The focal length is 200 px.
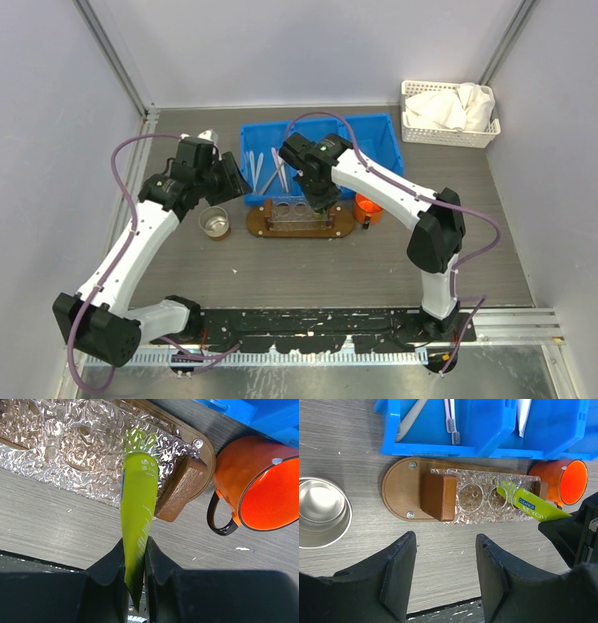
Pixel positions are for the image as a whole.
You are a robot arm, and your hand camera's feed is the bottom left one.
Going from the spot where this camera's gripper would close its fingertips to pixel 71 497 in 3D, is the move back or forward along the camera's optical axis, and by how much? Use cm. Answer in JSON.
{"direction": "forward", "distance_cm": 12.2}

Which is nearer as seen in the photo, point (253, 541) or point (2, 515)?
point (2, 515)

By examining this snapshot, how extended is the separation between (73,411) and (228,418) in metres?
0.183

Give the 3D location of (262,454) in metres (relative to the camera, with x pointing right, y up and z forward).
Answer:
(0.110, 0.055, 0.203)

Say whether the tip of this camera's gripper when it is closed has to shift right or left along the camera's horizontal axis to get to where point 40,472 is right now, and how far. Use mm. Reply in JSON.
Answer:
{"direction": "left", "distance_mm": 72}

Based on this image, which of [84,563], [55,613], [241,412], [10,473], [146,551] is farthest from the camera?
[84,563]

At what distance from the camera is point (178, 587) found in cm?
3.5

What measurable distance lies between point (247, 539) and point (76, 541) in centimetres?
29.4

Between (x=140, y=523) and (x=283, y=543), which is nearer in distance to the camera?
(x=140, y=523)

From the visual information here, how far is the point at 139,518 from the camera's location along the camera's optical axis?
0.113 metres

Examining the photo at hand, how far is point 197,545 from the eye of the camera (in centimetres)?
35.7

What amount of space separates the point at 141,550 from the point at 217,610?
0.073 m

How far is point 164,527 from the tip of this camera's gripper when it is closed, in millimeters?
178

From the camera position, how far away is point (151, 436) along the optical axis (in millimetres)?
148

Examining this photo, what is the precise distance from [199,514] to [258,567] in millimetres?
207

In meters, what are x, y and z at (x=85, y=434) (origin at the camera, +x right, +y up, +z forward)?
(-0.045, 0.054, 0.141)

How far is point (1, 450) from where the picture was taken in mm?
136

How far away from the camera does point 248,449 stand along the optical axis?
0.726ft

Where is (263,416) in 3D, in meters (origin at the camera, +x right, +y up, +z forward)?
(0.097, 0.081, 0.177)

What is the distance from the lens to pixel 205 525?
0.332 meters

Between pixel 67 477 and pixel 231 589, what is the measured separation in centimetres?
14.8

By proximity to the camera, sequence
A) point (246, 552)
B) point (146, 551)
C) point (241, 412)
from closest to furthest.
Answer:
point (146, 551) < point (241, 412) < point (246, 552)

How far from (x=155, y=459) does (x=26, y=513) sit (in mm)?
220

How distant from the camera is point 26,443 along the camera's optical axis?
136 millimetres

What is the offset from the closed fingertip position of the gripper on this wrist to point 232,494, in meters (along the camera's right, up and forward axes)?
(0.098, 0.038, 0.071)

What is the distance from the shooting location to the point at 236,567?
1.337ft

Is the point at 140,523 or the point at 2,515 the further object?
the point at 2,515
